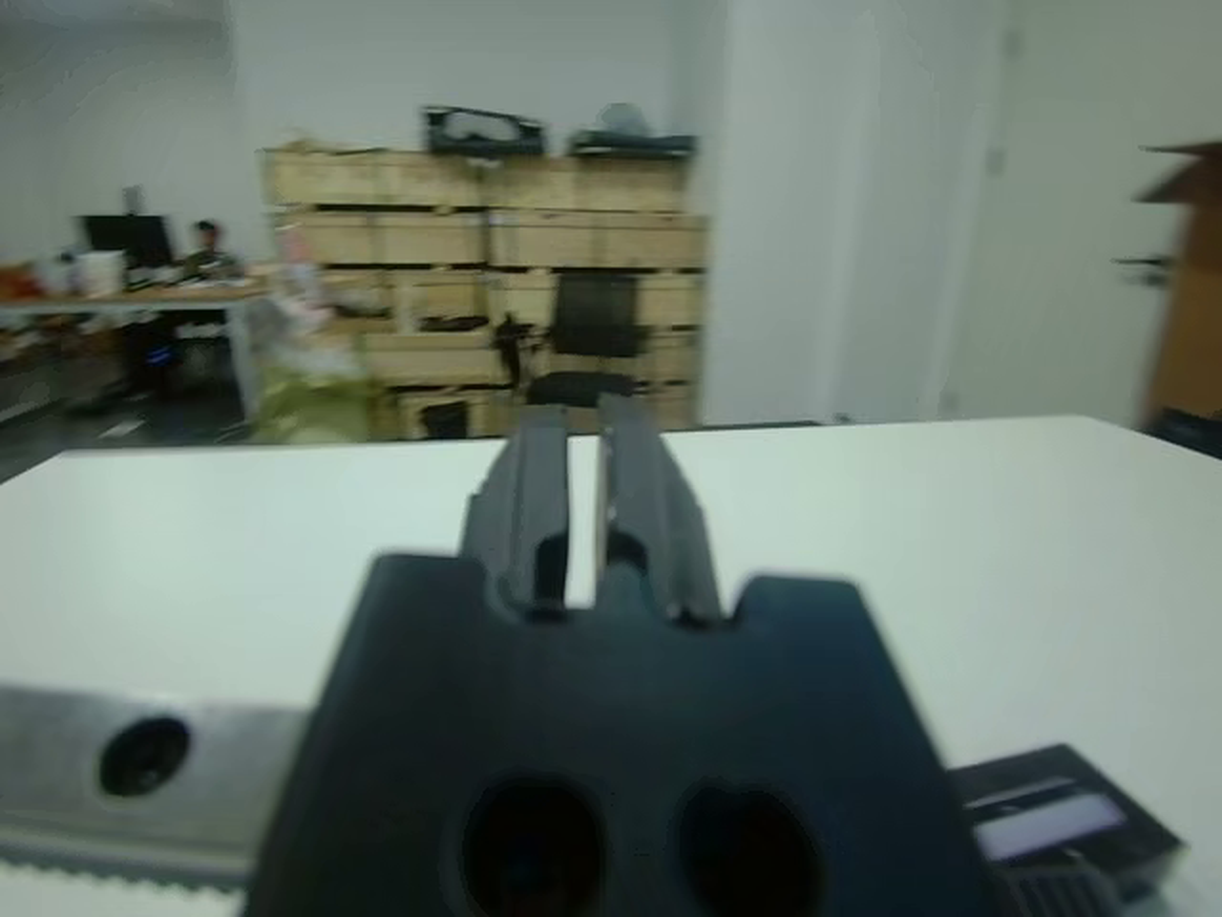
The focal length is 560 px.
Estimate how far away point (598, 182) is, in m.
2.46
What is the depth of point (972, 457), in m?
0.65
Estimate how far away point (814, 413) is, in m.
2.61
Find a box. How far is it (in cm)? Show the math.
Pixel: (409, 237)
Edge pixels: (377, 239), (482, 239)
Apparent span = 482 - 377 = 105 px
Physical span: about 46.7 cm
Depth = focal length * physical span / apparent span = 560 * 46.7 / 105 = 249.1 cm
